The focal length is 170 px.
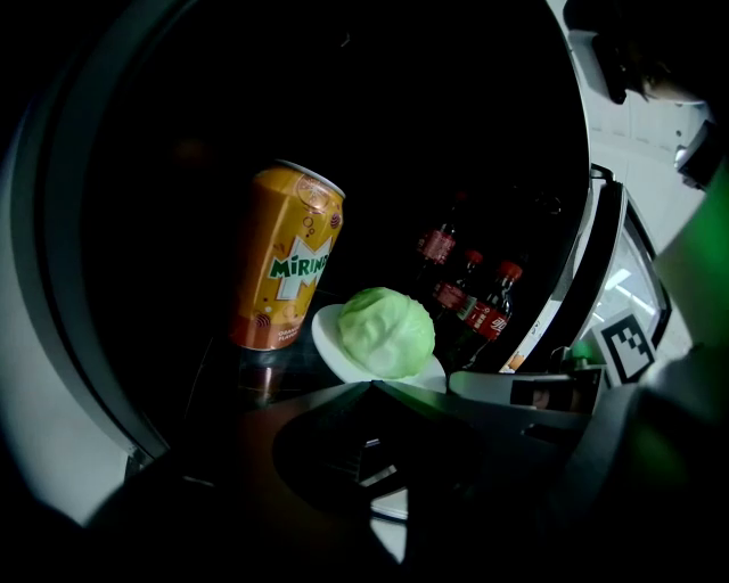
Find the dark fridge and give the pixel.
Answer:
(456, 115)

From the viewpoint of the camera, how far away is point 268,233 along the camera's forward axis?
0.315ft

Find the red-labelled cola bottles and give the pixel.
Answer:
(486, 314)

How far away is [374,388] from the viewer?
97mm

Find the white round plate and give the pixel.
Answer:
[324, 336]

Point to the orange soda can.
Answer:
[285,256]
